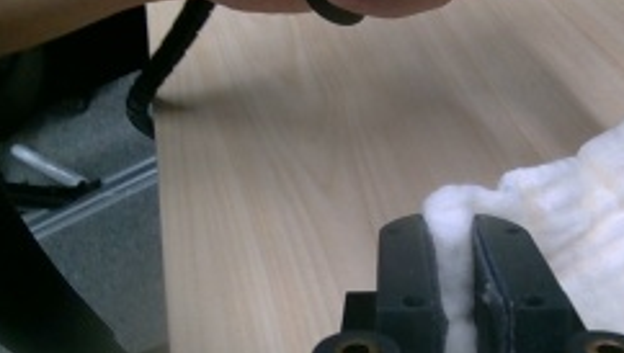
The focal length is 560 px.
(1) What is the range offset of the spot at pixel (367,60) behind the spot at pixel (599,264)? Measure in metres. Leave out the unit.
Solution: 0.147
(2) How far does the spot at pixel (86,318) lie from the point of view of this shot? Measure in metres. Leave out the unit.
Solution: 0.422
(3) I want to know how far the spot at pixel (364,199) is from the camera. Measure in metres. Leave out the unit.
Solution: 0.212
